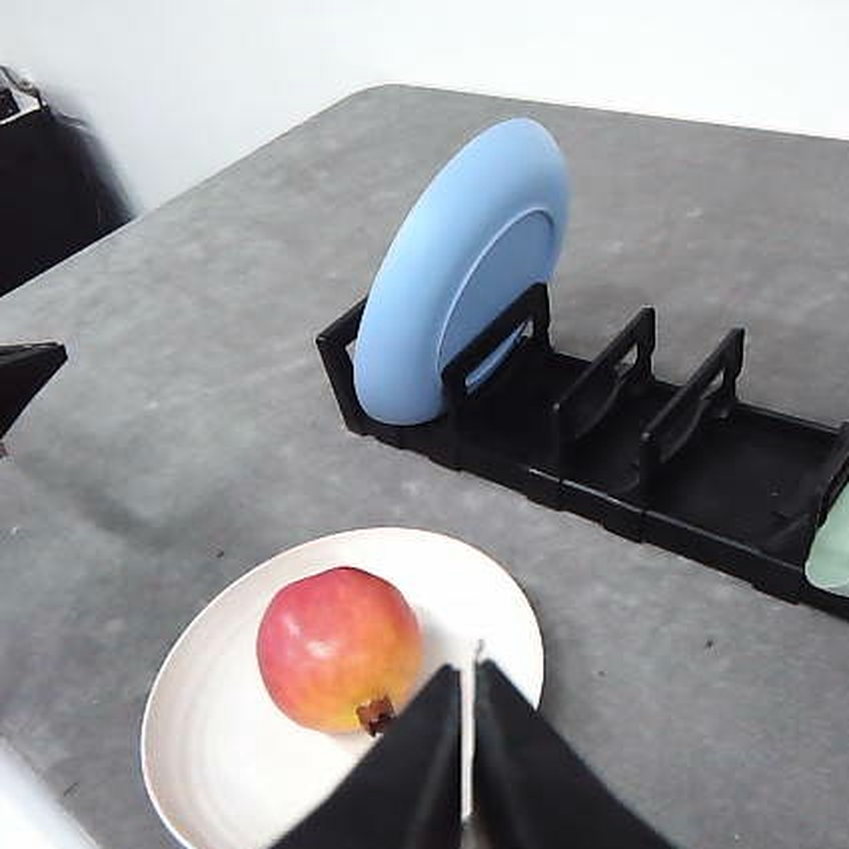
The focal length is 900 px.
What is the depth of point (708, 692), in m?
0.432
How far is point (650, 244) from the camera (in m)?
0.727
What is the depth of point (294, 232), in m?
0.859
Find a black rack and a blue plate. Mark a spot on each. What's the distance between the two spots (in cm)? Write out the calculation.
Black rack: pixel (702, 474), depth ≈ 52.7 cm
Blue plate: pixel (480, 238), depth ≈ 48.0 cm
Gap in the image plane ≈ 18.1 cm
Depth gap = 52.7 − 48.0 = 4.7 cm
Total distance = √(gap in the image plane² + depth gap²) = √(18.1² + 4.7²) = 18.7 cm
